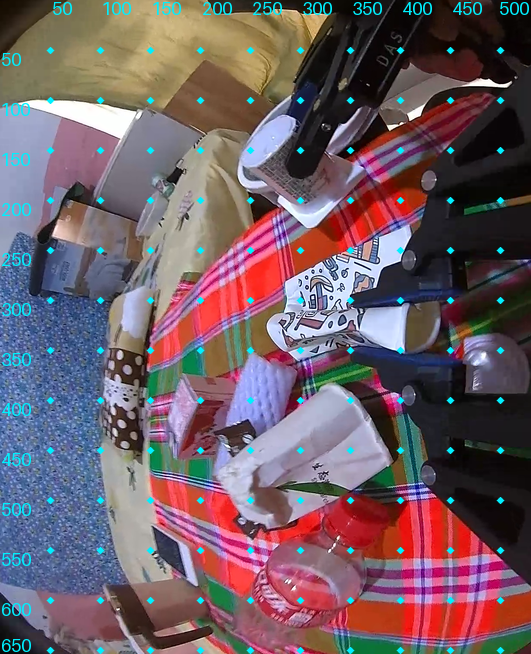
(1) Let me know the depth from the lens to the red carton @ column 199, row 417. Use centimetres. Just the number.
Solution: 19.6
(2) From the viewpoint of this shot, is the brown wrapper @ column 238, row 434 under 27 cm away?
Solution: yep
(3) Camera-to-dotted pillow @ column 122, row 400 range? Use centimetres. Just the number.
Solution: 62.4
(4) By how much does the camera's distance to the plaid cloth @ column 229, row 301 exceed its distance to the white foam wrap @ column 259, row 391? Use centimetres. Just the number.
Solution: 9.8
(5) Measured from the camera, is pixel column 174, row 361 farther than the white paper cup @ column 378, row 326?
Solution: yep
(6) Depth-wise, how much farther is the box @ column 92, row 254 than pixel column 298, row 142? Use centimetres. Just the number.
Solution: 87.4
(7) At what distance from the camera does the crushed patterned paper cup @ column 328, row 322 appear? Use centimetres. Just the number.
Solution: 11.2
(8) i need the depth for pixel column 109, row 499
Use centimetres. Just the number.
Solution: 86.6
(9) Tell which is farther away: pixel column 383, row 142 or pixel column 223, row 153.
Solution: pixel column 223, row 153
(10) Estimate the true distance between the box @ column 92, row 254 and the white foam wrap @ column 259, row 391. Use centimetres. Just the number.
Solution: 120.4
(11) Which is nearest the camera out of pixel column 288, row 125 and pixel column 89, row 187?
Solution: pixel column 288, row 125
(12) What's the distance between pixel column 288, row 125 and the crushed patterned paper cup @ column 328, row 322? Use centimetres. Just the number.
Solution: 12.0
